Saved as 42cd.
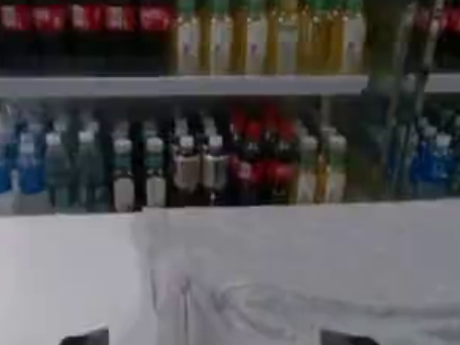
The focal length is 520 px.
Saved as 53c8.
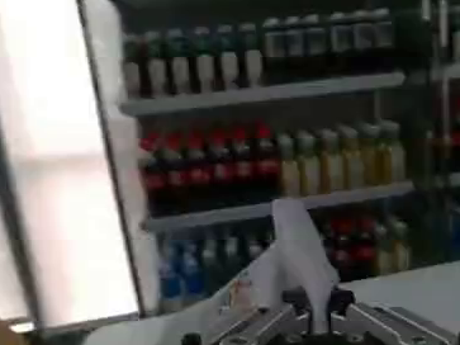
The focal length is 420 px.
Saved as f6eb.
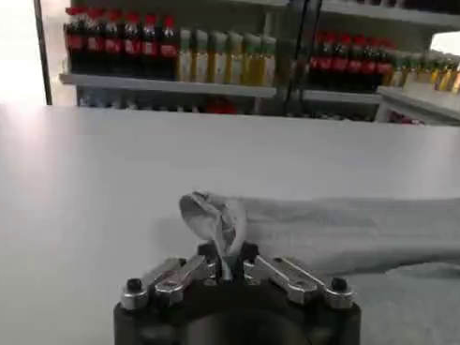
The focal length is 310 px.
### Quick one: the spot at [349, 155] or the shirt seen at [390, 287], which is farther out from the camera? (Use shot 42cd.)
spot at [349, 155]

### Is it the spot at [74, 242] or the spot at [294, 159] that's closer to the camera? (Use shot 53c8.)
spot at [294, 159]

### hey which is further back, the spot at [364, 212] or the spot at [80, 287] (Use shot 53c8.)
spot at [80, 287]

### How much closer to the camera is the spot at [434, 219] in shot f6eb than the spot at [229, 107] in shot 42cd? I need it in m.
1.045

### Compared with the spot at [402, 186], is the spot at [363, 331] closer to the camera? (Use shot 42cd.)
Yes.

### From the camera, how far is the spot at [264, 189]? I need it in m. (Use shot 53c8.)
1.353

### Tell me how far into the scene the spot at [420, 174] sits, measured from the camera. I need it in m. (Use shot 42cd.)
1.307

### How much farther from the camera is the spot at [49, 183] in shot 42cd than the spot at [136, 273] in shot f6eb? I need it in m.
0.967

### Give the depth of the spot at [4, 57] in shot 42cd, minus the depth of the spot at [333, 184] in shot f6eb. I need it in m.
0.706

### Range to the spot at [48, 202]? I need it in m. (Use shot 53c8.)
1.995

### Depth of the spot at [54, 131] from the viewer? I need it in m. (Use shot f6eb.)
0.414

